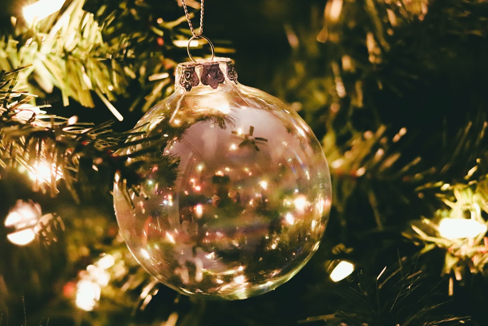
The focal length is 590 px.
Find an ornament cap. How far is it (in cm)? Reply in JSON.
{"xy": [205, 73], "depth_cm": 22.4}
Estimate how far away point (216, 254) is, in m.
0.21
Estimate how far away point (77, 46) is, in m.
0.25
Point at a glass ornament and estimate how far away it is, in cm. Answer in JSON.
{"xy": [223, 187], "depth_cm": 20.4}
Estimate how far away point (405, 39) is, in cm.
28.3
